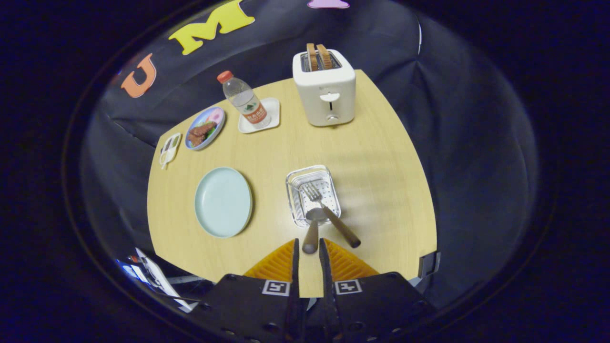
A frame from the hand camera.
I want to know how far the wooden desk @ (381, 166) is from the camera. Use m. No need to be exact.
0.32 m
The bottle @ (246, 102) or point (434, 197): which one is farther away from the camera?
point (434, 197)
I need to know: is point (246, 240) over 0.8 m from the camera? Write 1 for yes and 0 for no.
0
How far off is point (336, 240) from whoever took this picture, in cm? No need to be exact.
29 cm
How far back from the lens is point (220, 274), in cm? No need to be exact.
29 cm
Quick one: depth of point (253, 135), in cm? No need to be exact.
41 cm
